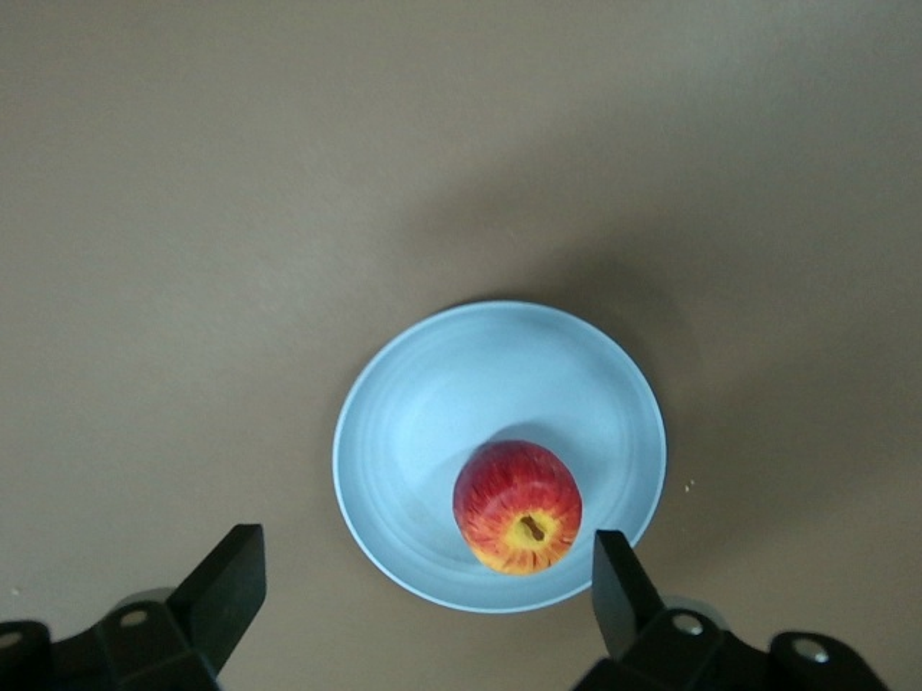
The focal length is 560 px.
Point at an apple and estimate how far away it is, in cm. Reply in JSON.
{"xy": [516, 503], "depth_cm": 29.6}
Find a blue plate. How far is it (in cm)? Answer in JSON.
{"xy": [481, 373], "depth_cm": 34.1}
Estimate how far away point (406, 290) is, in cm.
33.6
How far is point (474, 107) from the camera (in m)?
0.314
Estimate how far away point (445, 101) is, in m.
0.313
